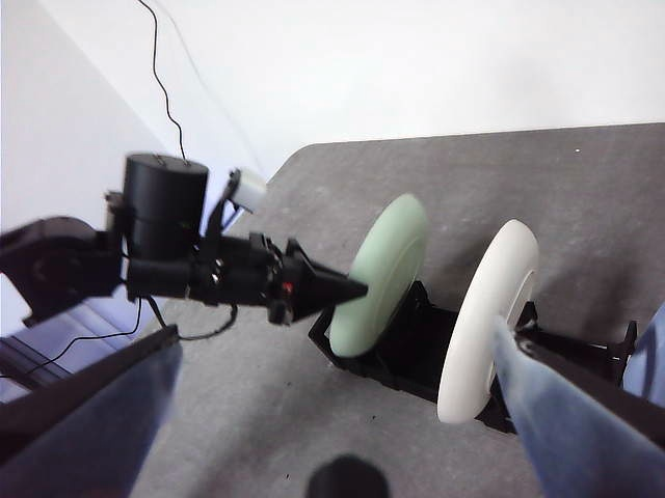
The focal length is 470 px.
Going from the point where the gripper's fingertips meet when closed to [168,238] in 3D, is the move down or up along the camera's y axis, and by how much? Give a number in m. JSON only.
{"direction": "up", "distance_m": 0.033}

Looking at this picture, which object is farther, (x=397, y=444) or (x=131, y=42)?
(x=131, y=42)

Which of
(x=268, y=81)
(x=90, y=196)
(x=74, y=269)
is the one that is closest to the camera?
(x=74, y=269)

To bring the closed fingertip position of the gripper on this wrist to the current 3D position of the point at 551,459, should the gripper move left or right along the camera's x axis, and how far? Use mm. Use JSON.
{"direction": "right", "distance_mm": 24}

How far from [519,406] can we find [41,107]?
4.804 ft

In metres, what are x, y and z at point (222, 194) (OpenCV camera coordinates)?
(-0.098, -0.044, 0.391)

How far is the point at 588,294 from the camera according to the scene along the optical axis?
52.7cm

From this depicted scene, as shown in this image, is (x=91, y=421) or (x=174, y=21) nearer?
(x=91, y=421)

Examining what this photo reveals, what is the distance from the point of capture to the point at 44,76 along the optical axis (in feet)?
4.014

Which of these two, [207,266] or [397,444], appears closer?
[397,444]

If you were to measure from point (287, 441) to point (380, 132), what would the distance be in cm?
92.0

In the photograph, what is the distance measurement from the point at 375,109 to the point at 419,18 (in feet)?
0.710

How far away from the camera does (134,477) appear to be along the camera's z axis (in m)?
0.052

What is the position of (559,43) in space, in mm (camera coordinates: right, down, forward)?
(297, -279, 641)

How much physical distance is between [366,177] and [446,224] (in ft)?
0.801

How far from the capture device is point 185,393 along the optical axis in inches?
28.62

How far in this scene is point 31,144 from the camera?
4.084ft

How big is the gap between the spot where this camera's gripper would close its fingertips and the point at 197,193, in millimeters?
262

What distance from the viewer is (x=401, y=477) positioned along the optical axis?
0.079 meters

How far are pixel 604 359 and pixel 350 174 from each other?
0.595m

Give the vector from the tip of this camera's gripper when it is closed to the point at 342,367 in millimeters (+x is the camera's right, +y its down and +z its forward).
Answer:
(2, 129, 468)

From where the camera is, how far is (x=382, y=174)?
88.6cm

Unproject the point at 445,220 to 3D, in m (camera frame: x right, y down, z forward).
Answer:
(0.160, -0.042, 0.718)

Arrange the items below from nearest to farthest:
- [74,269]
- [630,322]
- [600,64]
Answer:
[74,269] < [630,322] < [600,64]

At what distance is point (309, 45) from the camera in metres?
0.873

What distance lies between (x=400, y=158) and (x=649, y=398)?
591 millimetres

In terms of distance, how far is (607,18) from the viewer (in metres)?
0.586
